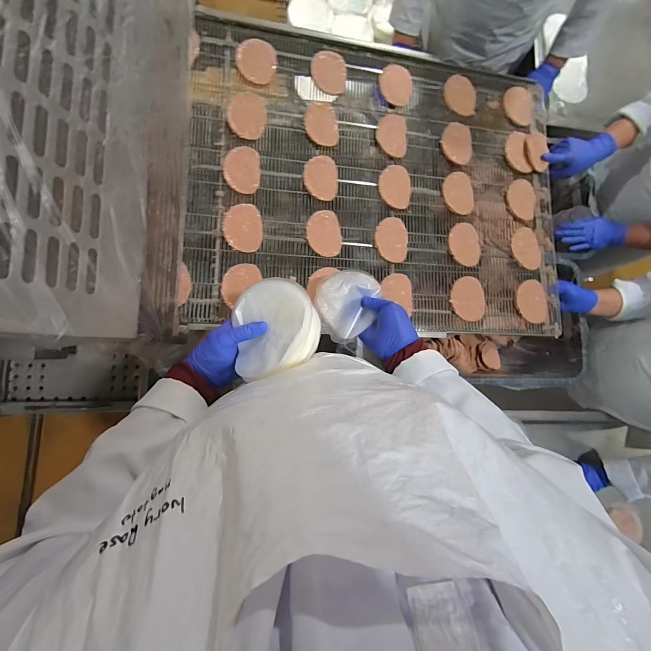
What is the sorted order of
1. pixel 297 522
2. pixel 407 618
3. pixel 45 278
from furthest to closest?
pixel 45 278, pixel 407 618, pixel 297 522

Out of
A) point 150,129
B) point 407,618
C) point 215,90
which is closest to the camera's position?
point 407,618

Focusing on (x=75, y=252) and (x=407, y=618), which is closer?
(x=407, y=618)

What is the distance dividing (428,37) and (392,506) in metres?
1.367

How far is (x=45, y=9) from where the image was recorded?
313 mm

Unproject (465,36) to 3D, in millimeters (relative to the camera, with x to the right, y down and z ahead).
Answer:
(409, -845, 951)

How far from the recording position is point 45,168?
30.7cm

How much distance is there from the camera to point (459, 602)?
0.447 feet

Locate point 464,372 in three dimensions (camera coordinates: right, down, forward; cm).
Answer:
(42.5, 14.5, 99.2)

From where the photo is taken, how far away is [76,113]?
1.102ft

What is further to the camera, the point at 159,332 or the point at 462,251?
the point at 462,251

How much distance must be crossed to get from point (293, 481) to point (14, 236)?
12.85 inches

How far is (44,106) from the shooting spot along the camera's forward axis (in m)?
0.309

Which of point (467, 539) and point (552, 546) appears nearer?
point (467, 539)

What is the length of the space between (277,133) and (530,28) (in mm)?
894

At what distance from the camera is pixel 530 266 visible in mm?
712

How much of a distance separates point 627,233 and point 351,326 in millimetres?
891

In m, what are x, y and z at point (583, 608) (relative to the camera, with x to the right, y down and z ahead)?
(0.117, 0.128, 0.147)

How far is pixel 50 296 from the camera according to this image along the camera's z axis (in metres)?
0.304

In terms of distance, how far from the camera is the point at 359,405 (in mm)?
219

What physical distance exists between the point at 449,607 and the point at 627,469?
104.4 centimetres

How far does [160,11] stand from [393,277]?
1.750 ft

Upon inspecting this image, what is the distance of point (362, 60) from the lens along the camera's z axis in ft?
2.336
